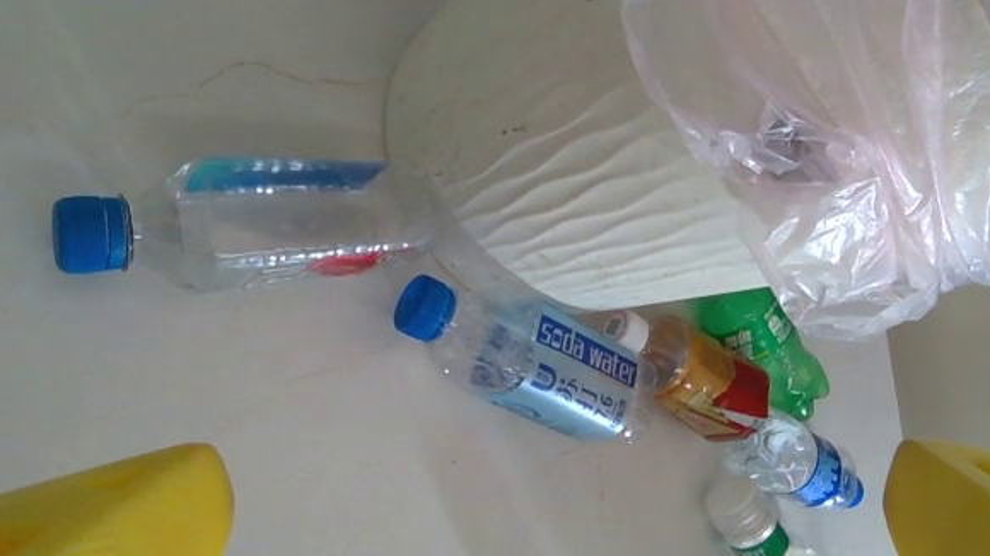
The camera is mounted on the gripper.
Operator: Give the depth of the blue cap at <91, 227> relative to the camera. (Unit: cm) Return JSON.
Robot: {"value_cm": 25.3}
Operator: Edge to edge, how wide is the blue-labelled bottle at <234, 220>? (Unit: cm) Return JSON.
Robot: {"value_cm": 5.6}
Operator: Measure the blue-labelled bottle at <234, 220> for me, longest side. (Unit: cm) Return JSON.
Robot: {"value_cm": 15.7}
